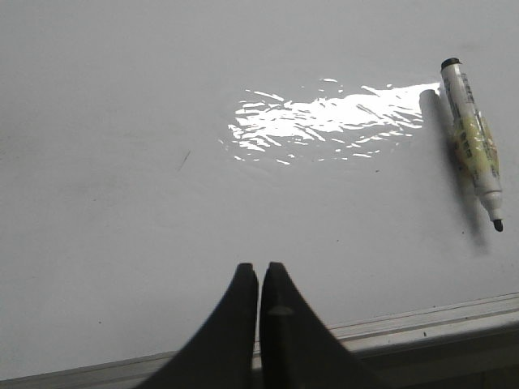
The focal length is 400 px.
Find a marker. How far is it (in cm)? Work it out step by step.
Location: (474, 147)
Opposite edges: (442, 62), (501, 219)
Size in pixels = sqrt((501 - 442)^2 + (219 - 62)^2) = 168 px
Real size: about 12.3 cm
Distance from the camera = focal length * real size / size in pixels = 400 * 12.3 / 168 = 29.3 cm
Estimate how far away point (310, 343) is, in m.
0.074
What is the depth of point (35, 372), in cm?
24.2
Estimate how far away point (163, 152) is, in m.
0.295
